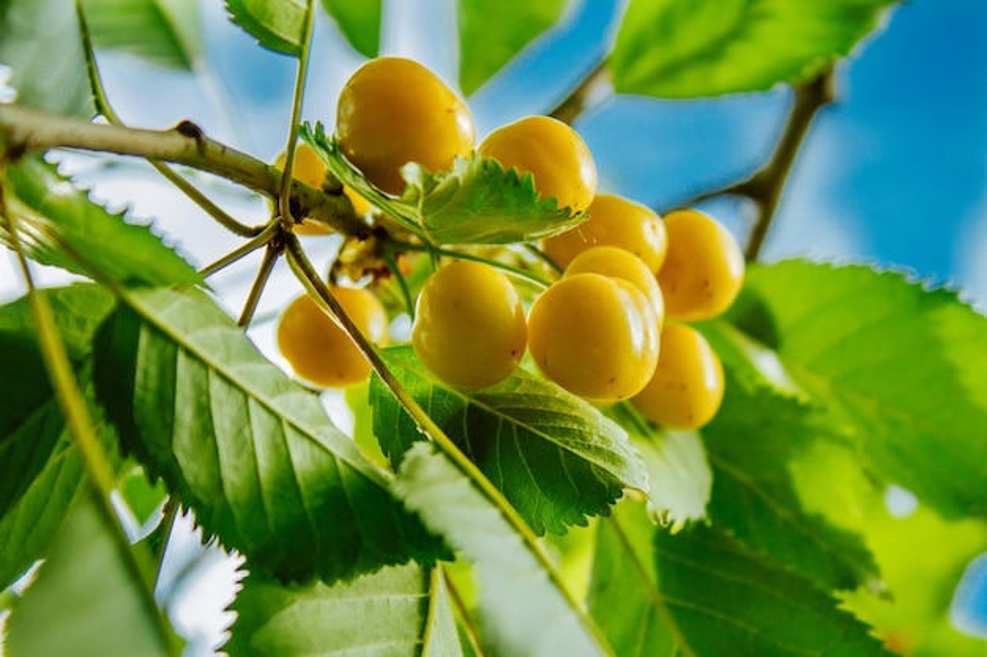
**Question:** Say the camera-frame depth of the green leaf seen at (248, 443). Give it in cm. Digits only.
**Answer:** 20.0

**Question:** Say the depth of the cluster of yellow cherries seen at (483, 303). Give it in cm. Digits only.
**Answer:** 21.0

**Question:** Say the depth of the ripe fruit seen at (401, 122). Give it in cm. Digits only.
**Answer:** 21.5

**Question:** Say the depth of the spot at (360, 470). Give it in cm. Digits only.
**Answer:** 20.2

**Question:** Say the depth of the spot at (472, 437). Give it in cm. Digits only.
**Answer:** 22.4

